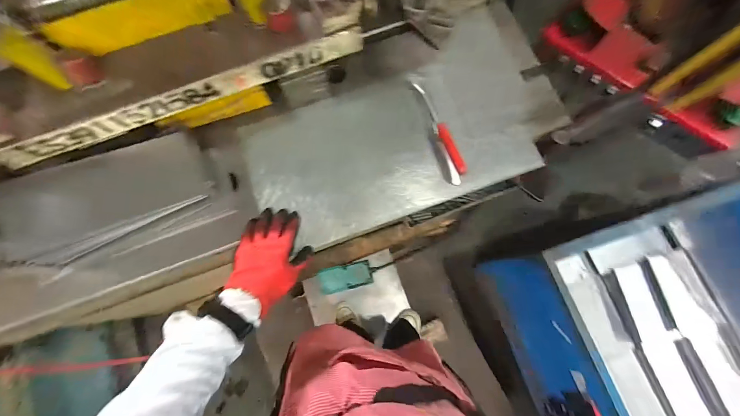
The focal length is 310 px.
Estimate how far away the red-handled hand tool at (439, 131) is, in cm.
53.9
